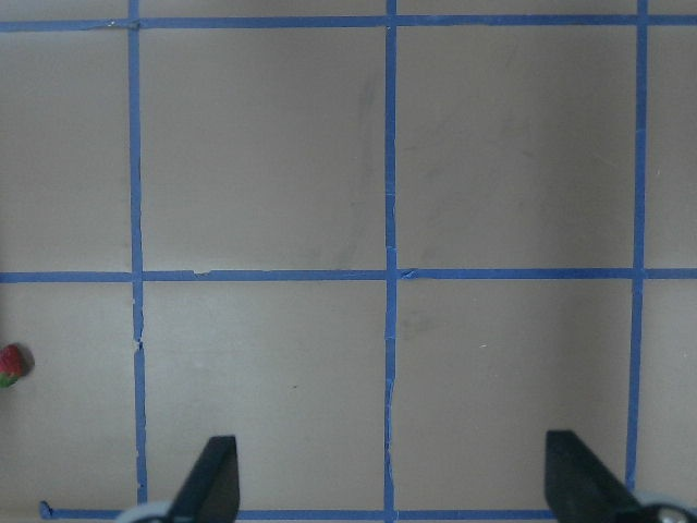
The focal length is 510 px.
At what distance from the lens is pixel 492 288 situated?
485 millimetres

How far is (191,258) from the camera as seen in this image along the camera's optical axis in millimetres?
485

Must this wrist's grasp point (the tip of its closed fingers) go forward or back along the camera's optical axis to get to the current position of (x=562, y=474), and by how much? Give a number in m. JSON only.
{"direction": "back", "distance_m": 0.027}

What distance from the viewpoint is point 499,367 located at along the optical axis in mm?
488

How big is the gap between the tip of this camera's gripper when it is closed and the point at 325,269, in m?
0.33

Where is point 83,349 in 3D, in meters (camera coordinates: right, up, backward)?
(-0.258, -0.083, -0.489)

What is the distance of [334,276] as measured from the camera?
1.592ft

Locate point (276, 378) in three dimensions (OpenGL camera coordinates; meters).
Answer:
(-0.072, -0.112, -0.490)

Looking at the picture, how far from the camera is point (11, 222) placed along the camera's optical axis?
0.48 m

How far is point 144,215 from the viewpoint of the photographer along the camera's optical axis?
48.3 centimetres

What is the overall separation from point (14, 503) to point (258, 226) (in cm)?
36.8

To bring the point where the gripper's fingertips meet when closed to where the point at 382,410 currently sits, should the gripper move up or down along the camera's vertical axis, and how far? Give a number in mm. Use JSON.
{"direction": "down", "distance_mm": 85}

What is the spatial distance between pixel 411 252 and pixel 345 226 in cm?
6.7

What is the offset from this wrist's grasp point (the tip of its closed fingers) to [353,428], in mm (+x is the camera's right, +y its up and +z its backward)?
(-9, -103, -331)

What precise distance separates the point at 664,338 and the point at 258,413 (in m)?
0.40

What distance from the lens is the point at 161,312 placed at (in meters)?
0.49

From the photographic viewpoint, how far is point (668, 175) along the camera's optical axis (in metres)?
0.48

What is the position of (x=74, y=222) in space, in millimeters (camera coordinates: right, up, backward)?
(-263, 39, -483)

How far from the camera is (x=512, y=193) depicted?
1.575 ft

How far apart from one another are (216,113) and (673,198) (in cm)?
44.1

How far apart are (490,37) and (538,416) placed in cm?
36.5

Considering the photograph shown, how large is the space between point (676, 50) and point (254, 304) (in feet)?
1.53
